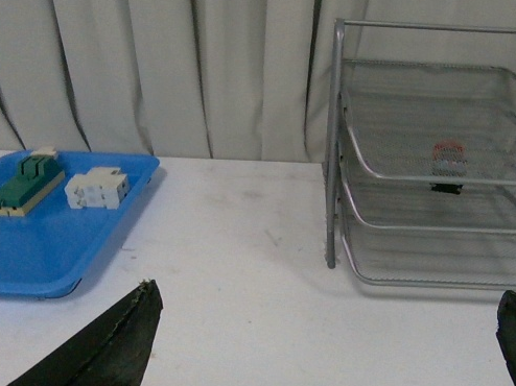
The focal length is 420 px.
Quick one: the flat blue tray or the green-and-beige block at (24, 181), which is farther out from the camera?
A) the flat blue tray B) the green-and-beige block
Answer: B
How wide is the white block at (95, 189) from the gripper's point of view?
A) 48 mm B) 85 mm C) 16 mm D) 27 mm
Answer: B
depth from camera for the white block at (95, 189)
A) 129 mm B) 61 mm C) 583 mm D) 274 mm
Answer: C
